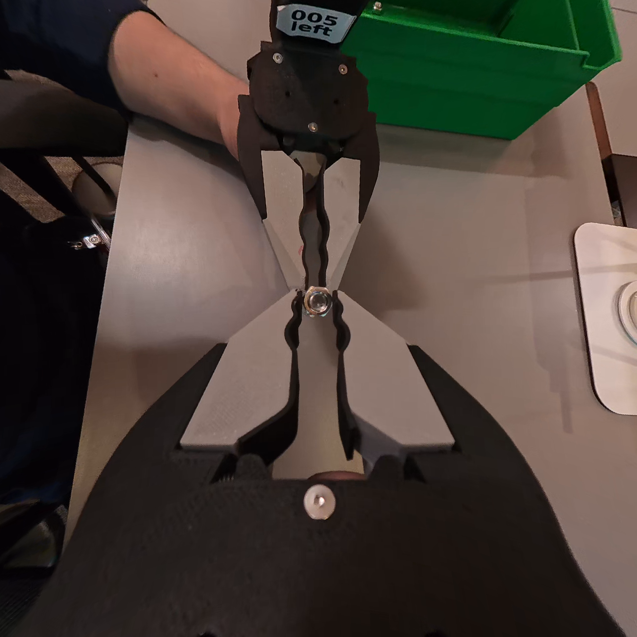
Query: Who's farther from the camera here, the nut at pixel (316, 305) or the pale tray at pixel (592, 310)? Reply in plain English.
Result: The pale tray is deeper.
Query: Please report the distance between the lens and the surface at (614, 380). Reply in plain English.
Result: Depth: 296 mm.
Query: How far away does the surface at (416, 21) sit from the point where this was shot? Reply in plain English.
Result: Depth: 360 mm.
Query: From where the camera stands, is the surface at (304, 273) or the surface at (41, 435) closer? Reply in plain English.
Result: The surface at (304, 273), it seems.
